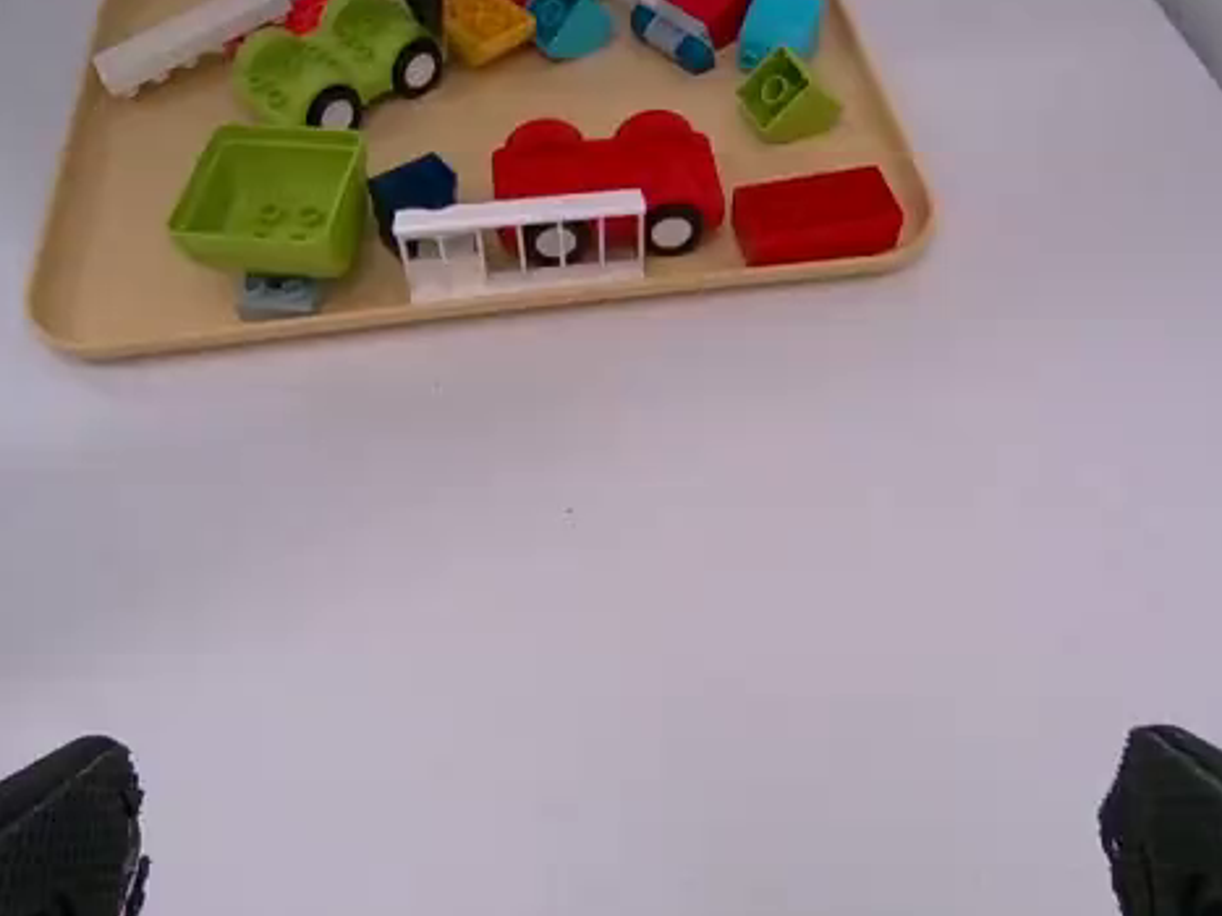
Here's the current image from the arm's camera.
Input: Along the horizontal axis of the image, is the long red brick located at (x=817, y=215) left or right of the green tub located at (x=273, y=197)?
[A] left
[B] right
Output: [B]
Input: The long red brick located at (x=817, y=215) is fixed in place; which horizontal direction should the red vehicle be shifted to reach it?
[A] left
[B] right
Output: [B]
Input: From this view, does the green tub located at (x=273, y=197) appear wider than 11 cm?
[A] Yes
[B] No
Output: [B]
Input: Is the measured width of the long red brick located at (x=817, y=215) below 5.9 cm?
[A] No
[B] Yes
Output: [B]
